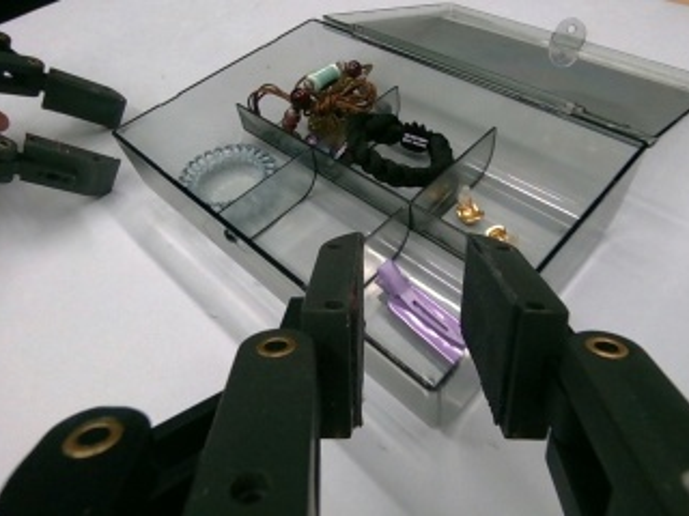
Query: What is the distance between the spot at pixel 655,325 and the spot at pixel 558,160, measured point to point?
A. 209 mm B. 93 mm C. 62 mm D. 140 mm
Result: B. 93 mm
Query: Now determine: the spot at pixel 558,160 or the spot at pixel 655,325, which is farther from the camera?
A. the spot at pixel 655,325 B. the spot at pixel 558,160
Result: B. the spot at pixel 558,160
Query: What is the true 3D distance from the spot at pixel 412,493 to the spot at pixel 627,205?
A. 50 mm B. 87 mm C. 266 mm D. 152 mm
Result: D. 152 mm
